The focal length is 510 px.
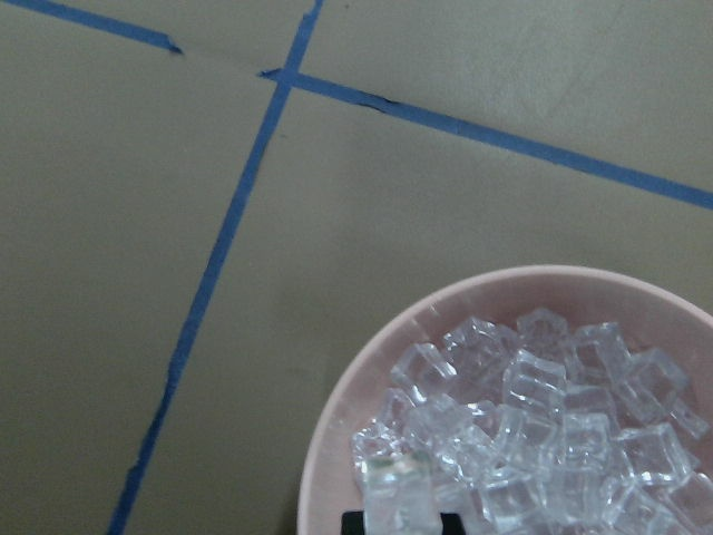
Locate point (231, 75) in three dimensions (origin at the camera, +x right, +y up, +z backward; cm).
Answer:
(-8.3, 12.5, -33.7)

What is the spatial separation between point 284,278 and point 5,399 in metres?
0.187

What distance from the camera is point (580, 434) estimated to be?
0.774 feet

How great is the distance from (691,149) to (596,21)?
100mm

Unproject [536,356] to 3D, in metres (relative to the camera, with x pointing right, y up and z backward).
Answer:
(0.086, -0.044, -0.249)

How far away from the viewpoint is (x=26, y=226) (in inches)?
13.02

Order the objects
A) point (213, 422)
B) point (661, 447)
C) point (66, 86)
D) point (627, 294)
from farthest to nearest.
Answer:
1. point (66, 86)
2. point (213, 422)
3. point (661, 447)
4. point (627, 294)

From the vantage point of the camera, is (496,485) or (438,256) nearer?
(496,485)

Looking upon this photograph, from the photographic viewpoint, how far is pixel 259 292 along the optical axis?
31.4 centimetres

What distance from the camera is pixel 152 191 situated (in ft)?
1.078

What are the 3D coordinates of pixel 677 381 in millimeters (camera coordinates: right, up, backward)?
(147, -53, -235)

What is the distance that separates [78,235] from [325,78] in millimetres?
187

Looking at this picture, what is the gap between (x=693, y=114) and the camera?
0.313 metres

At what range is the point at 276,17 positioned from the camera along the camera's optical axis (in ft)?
1.120

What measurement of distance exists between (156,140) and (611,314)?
0.284 m

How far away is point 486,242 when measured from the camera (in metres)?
0.309

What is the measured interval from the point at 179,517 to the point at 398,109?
0.277m

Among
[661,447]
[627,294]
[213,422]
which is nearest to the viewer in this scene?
[627,294]

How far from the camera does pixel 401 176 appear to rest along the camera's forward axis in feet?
1.047

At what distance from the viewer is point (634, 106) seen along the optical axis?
31.6cm

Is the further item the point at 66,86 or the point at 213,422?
the point at 66,86

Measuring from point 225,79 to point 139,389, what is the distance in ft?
0.666
